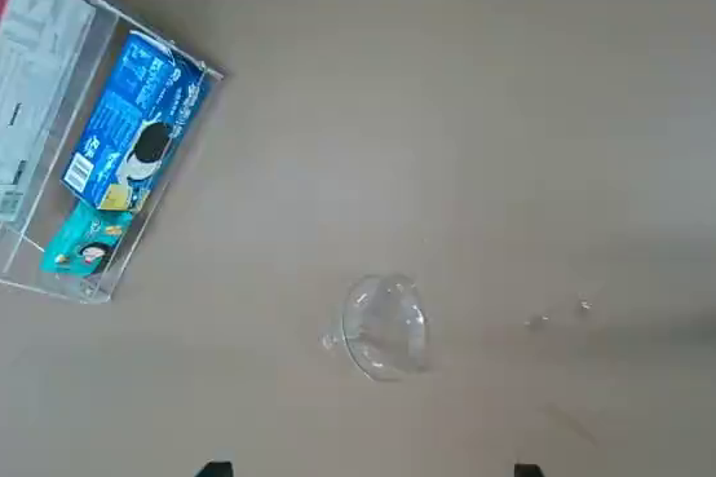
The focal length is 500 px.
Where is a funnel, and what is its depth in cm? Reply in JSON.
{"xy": [388, 327], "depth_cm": 56.9}
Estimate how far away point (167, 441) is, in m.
0.646
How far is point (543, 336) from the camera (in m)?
0.541
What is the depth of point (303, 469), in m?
0.619
